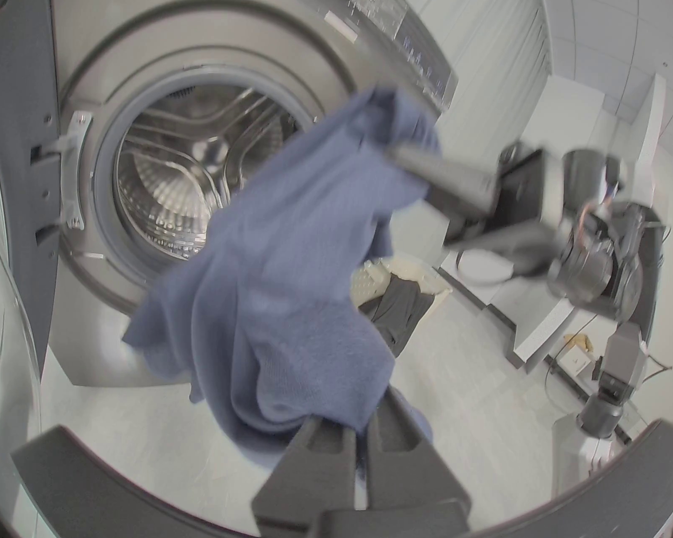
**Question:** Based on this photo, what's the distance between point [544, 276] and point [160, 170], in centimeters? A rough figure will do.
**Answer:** 66 cm

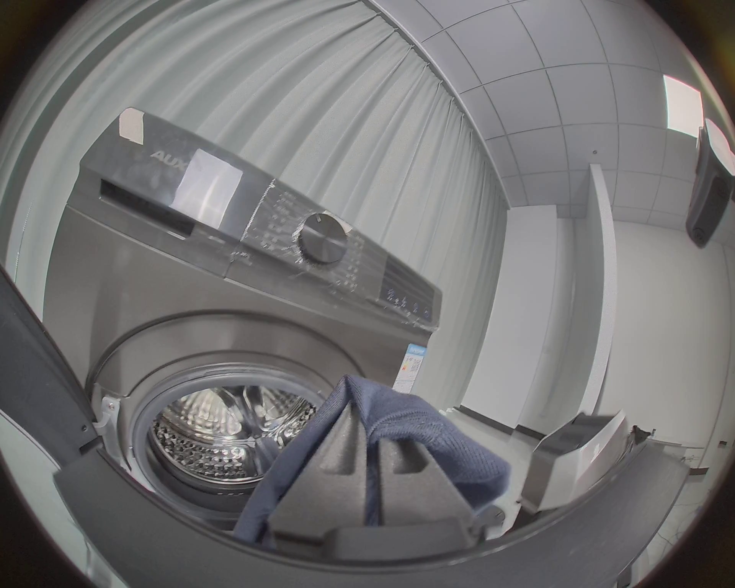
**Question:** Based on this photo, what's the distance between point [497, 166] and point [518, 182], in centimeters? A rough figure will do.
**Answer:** 39 cm

